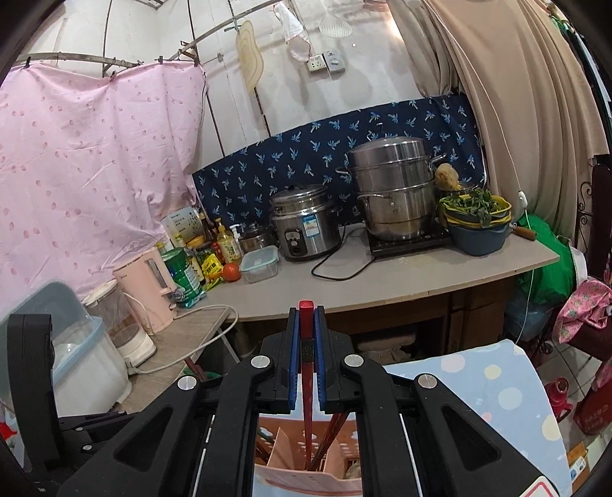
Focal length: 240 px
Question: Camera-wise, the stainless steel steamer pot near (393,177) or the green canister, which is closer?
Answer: The stainless steel steamer pot.

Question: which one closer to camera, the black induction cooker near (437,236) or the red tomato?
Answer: The black induction cooker.

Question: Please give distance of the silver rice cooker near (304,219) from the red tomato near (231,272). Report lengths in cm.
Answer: 35.8 cm.

